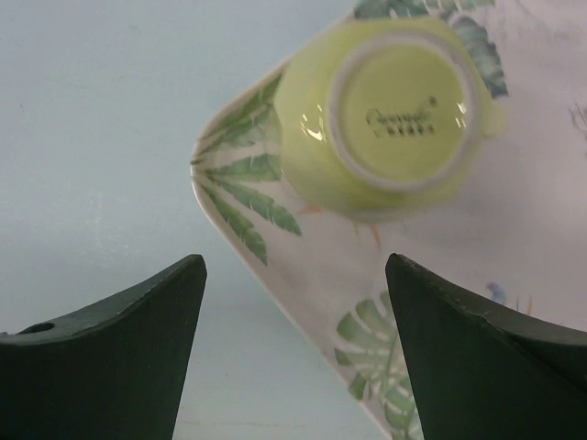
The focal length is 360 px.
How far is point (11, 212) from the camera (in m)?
0.20
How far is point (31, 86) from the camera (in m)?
0.19
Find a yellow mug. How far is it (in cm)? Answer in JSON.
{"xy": [386, 109], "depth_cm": 10.5}
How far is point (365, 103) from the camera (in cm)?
10.4
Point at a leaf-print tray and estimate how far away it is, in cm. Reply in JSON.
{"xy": [508, 240], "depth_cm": 23.5}
